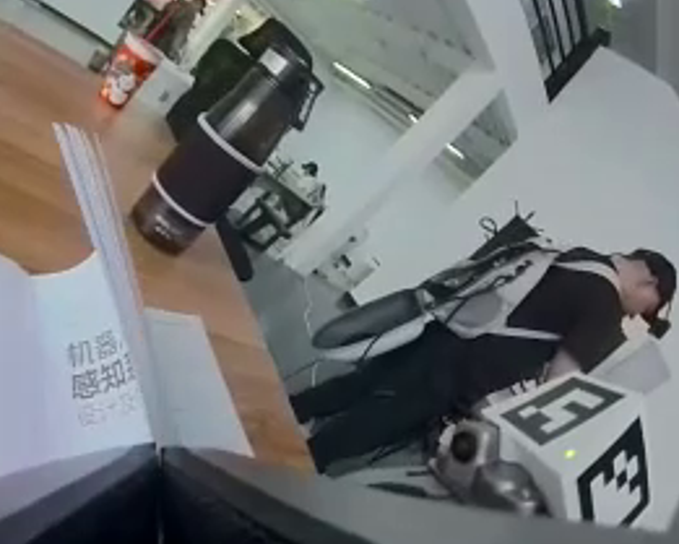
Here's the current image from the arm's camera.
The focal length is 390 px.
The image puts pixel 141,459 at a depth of ninety millimetres.
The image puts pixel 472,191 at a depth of three thousand eight hundred ninety millimetres.
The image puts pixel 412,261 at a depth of three thousand eight hundred forty millimetres.
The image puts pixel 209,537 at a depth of seventy-nine millimetres.
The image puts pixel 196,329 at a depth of three hundred fifty-three millimetres.
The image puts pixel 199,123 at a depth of three hundred seventy millimetres.
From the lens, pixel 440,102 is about three thousand three hundred one millimetres away.
